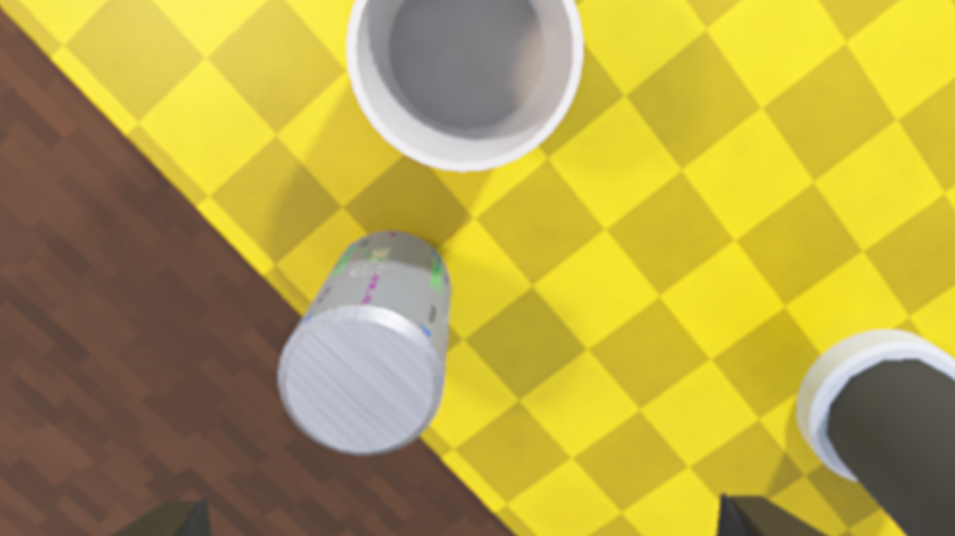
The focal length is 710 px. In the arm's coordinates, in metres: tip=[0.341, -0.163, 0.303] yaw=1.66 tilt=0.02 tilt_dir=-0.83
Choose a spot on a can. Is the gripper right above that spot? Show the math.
Can: at (371, 347)
Going straight down, the gripper lands at: (468, 195)
Gap right in the image: about -0.037 m
Gap up in the image: about -0.035 m
Image right, in the arm's axes = (cos(yaw), sin(yaw)) = (cos(1.66), sin(1.66)) = (-0.089, 0.996)
Image up, in the arm's axes = (-sin(yaw), cos(yaw)) = (-0.996, -0.089)
Move = gap right * image right + gap up * image up = -0.037 * (-0.089, 0.996) + (-0.035) * (-0.996, -0.089) = (0.038, -0.034) m
Target = tip + move = (0.341, -0.163) + (0.038, -0.034) = (0.379, -0.197) m
Distance to move = sqrt(0.038^2 + (-0.034)^2) = 0.051 m
Lined up (within 0.02 m)? 0.051 >= 0.02, so no
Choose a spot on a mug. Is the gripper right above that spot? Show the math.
Mug: at (467, 41)
Going straight down, the gripper lands at: (468, 195)
Gap right in the image: about 0.000 m
Gap up in the image: about 0.078 m
Image right, in the arm's axes = (cos(yaw), sin(yaw)) = (cos(1.66), sin(1.66)) = (-0.089, 0.996)
Image up, in the arm's axes = (-sin(yaw), cos(yaw)) = (-0.996, -0.089)
Move = gap right * image right + gap up * image up = 0.000 * (-0.089, 0.996) + 0.078 * (-0.996, -0.089) = (-0.078, -0.007) m
Target = tip + move = (0.341, -0.163) + (-0.078, -0.007) = (0.263, -0.170) m
Distance to move = sqrt((-0.078)^2 + (-0.007)^2) = 0.078 m
Lined up (within 0.02 m)? 0.078 >= 0.02, so no
